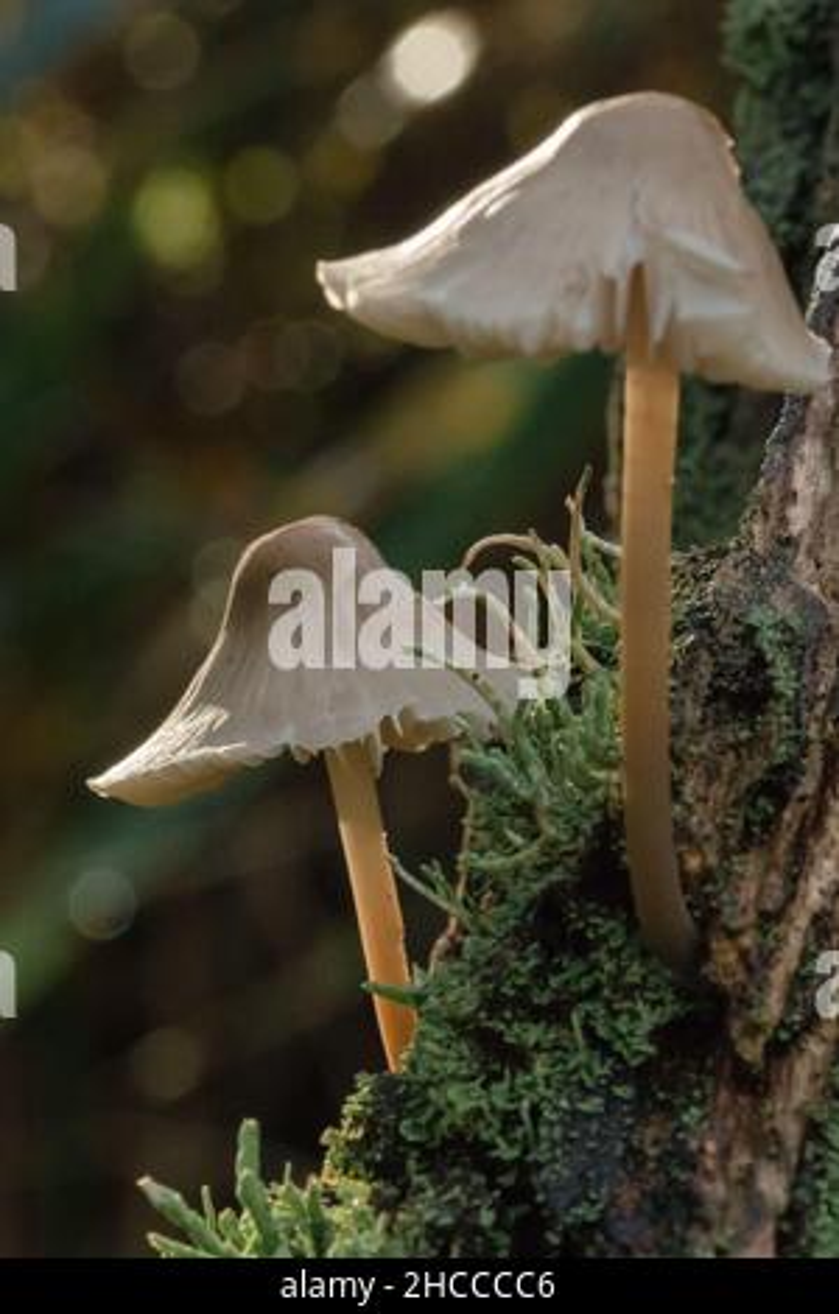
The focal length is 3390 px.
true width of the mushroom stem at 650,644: 0.4cm
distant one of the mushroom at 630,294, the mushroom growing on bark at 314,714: The mushroom growing on bark
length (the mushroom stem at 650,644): 6.4cm
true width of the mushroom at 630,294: 4.4cm
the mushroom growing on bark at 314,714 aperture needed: 4.6cm
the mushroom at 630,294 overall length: 7.7cm
